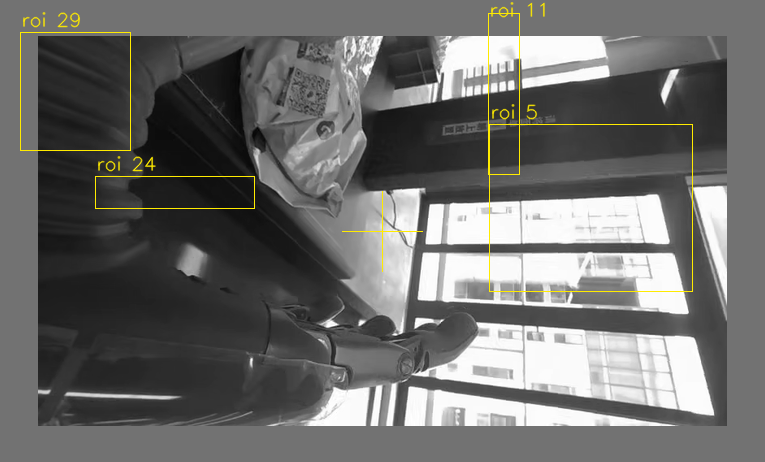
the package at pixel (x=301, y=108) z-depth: 26.0cm
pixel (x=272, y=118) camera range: 25.4cm
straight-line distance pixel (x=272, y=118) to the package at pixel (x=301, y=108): 2.3cm
